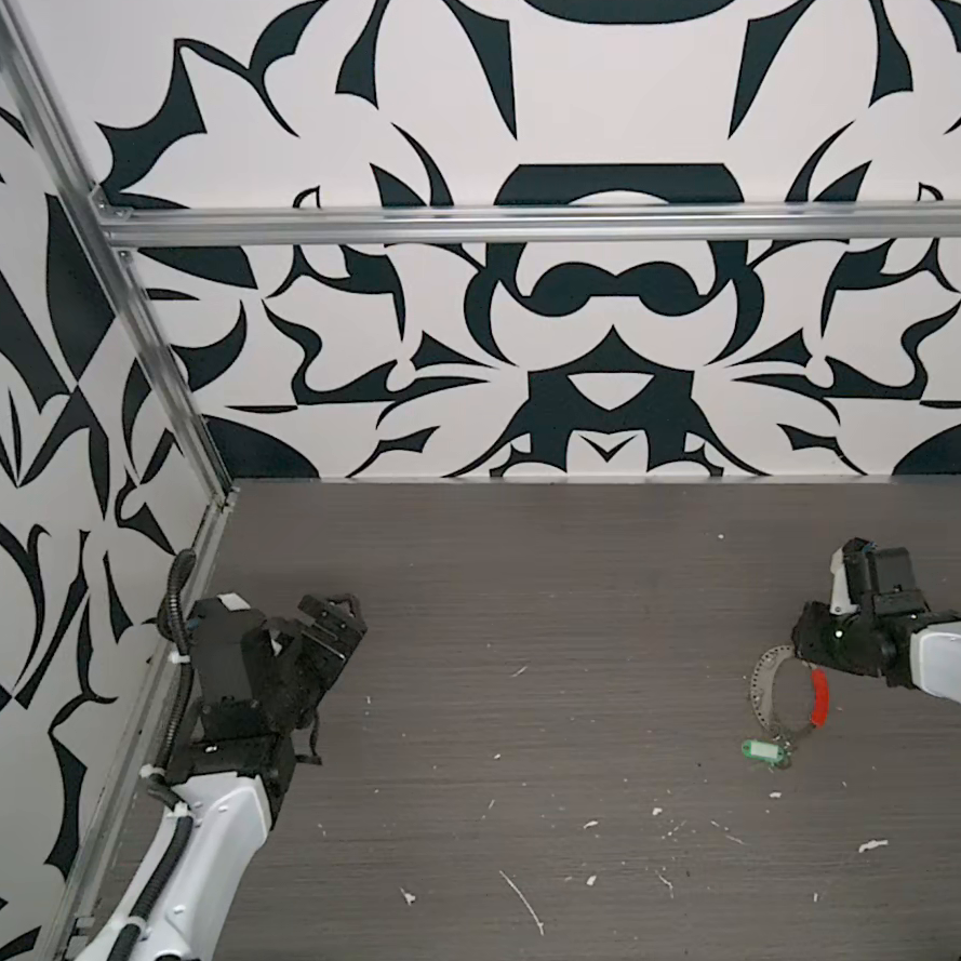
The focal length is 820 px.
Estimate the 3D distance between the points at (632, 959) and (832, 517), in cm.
71.7
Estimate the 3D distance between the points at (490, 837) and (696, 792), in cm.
23.6
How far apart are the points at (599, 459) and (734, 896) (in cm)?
65.9
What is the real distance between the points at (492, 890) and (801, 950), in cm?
32.0
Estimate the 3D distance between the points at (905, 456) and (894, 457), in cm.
1.6
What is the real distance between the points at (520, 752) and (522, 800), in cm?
5.9
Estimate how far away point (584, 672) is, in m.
1.031
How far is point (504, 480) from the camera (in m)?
1.276
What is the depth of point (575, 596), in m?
1.098
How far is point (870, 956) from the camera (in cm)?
81.3
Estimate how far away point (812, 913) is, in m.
0.841
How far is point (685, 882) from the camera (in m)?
0.863
